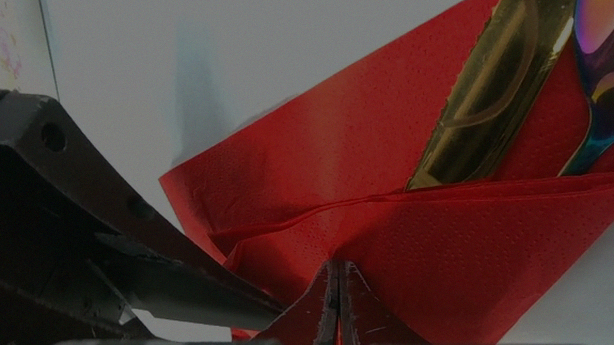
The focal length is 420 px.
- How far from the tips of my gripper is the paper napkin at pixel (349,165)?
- 0.039 meters
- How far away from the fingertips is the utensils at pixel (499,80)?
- 0.083 meters
